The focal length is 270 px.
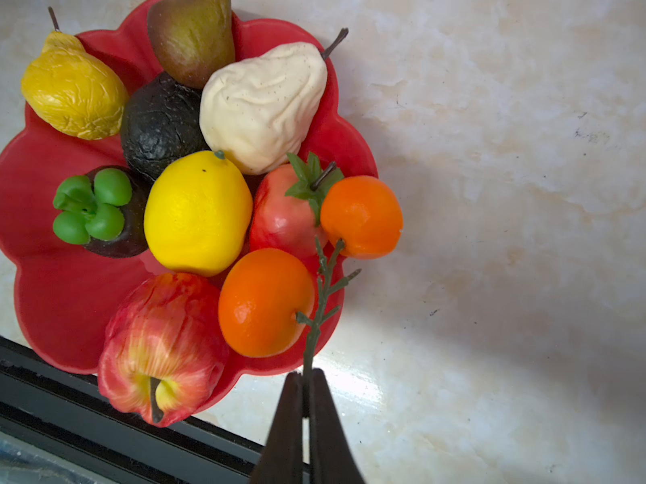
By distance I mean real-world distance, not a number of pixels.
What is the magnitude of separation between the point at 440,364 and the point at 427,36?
24.8cm

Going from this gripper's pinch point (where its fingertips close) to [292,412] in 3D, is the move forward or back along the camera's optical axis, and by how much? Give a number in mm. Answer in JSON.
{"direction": "back", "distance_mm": 22}

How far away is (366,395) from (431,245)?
120 millimetres

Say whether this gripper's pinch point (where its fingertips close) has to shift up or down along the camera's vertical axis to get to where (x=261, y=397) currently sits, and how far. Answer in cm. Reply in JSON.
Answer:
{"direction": "down", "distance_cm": 6.6}

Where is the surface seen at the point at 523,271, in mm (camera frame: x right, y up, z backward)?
(154, -21, -221)

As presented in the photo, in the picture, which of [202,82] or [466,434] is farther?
[466,434]

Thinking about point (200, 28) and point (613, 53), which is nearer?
point (200, 28)

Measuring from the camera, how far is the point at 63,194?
0.483 feet

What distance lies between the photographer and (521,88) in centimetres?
22.6

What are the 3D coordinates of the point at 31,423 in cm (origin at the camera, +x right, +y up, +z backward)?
(-23.9, -13.9, -21.1)

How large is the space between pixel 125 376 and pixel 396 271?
0.599 ft

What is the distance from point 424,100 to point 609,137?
0.145 m

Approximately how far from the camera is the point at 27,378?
0.703 feet

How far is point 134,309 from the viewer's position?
0.436 feet

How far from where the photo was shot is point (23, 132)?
0.556 feet

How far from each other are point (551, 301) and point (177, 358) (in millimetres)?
262

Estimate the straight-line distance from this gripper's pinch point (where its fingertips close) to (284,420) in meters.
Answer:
0.026

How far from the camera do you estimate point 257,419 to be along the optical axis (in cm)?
21.4

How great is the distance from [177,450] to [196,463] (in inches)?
0.68

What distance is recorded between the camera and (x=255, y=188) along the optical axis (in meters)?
0.189

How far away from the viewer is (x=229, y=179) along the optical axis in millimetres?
156

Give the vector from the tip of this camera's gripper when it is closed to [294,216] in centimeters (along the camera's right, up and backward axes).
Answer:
(-1.2, 6.2, -6.1)

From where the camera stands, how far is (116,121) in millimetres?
179

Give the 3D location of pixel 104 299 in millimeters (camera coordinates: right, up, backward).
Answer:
(-165, -40, -195)
